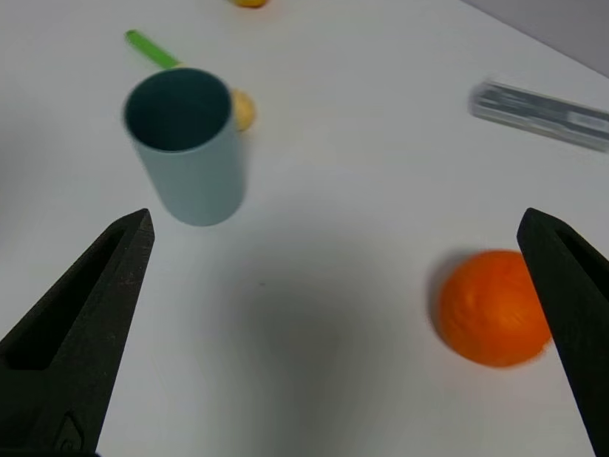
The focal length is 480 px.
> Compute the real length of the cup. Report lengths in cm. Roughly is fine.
~12 centimetres
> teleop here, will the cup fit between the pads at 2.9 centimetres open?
no
